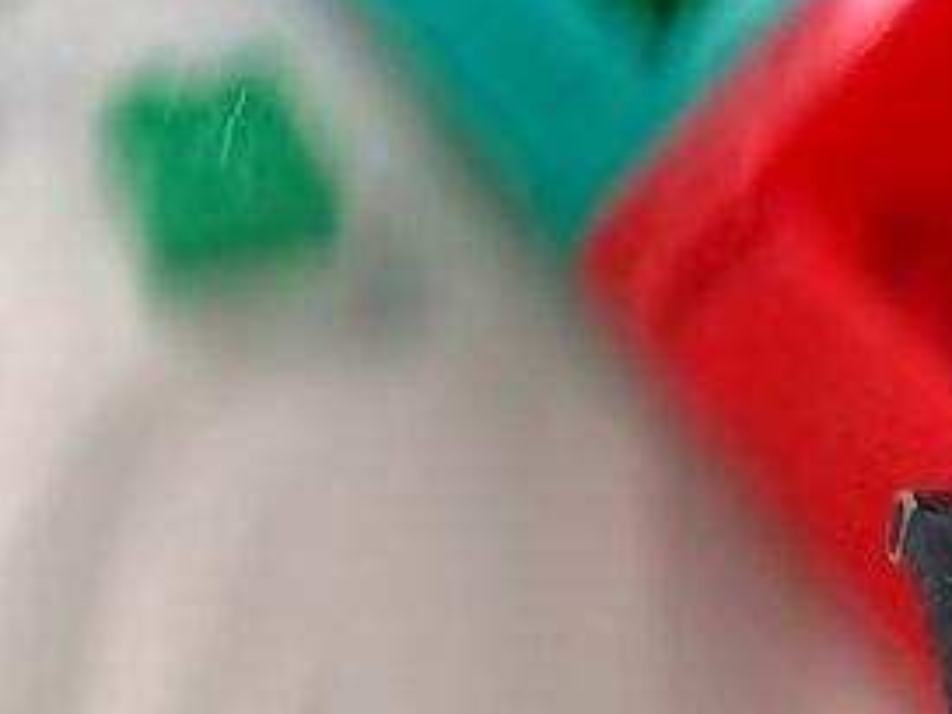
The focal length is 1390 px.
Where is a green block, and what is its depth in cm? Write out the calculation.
Location: (215, 159)
Edge pixels: (205, 76), (238, 269)
Apparent span = sqrt((238 - 205)^2 + (269 - 76)^2) = 196 px
Actual span ≈ 3.3 cm
Distance from the camera = focal length * actual span / apparent span = 1390 * 3.3 / 196 = 23.4 cm
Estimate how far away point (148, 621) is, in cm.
18.3
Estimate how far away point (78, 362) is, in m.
0.21
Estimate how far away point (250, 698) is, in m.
0.18
